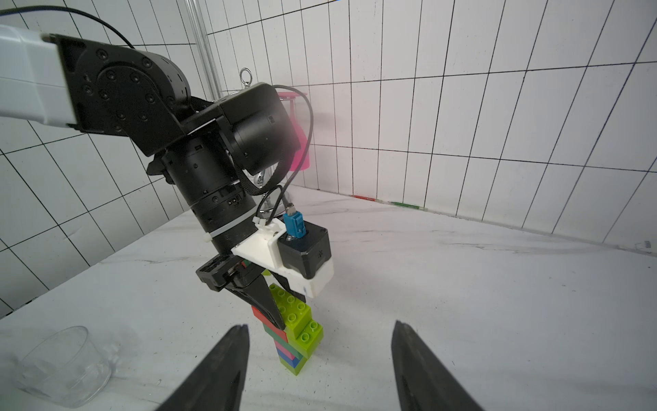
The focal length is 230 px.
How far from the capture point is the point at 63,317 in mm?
440

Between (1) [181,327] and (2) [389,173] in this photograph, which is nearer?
(1) [181,327]

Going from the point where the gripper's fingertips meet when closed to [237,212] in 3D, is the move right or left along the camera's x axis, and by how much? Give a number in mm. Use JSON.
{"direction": "left", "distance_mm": 81}

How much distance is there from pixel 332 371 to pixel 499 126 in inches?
20.65

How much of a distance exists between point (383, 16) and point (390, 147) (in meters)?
0.264

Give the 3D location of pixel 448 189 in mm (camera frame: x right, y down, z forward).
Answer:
(324, -37, 575)

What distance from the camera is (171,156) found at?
0.207 metres

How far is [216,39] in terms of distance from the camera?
73.4 cm

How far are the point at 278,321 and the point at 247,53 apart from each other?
72.6cm

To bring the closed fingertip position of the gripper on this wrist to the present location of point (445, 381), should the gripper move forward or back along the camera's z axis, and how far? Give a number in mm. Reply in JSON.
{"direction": "back", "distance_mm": 31}

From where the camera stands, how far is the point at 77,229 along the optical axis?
1.881 feet

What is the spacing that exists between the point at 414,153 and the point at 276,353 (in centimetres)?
50.5

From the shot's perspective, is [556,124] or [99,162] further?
[99,162]

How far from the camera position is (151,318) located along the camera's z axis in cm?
41.7

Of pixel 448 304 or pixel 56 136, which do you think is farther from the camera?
pixel 56 136

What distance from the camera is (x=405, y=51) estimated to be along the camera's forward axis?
0.489m

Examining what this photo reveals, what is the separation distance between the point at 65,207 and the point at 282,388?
648 millimetres

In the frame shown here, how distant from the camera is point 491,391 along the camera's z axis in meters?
0.281

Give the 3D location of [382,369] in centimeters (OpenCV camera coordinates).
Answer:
(8.6, 20.8, 31.3)

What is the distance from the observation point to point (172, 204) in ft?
2.500

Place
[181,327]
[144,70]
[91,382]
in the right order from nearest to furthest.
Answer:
[144,70] < [91,382] < [181,327]

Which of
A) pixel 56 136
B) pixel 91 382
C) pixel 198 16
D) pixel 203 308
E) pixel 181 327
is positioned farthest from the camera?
pixel 198 16

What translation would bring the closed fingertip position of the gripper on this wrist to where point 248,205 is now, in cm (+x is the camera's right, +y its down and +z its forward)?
(-7.3, -5.1, 13.9)

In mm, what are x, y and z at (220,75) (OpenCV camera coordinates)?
(-341, -418, 792)

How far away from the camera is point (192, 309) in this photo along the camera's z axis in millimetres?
425

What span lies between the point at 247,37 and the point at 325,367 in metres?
0.787

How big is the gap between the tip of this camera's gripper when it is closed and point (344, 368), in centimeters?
27.8
